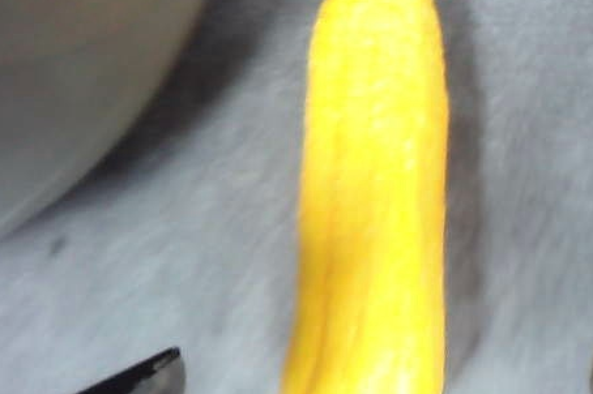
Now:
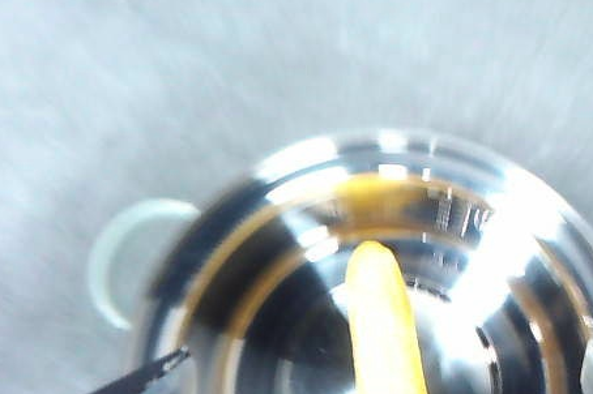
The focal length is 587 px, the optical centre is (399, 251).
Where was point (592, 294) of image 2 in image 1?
out of view
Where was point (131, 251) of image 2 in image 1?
out of view
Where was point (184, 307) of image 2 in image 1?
out of view
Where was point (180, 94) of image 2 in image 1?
out of view
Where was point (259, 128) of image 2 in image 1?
out of view
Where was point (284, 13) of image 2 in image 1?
out of view
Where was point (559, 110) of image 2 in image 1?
out of view
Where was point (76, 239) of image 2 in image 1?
out of view
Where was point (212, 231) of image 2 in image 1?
out of view
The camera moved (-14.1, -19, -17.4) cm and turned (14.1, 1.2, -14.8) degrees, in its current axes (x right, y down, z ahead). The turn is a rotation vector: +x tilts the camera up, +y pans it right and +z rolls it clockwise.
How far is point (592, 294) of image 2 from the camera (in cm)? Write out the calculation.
Match in image 1: out of view, so can't triangulate
Estimated depth ≈ 27.4 cm
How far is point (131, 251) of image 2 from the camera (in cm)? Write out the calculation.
Match in image 1: out of view, so can't triangulate
Estimated depth ≈ 42.0 cm
